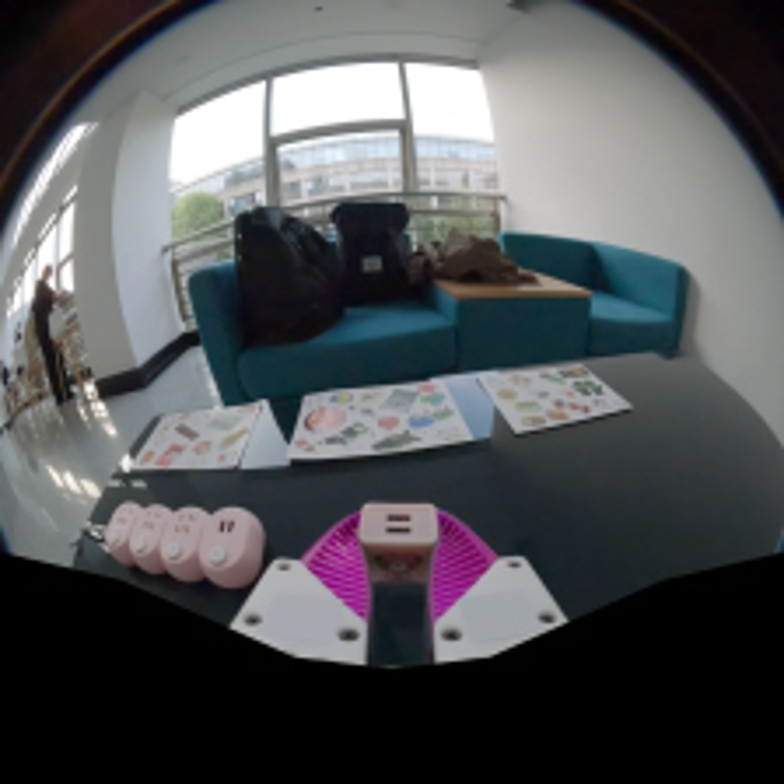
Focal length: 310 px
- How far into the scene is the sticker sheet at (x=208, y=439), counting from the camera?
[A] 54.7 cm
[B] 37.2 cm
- B
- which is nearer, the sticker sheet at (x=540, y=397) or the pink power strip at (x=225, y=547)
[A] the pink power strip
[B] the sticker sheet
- A
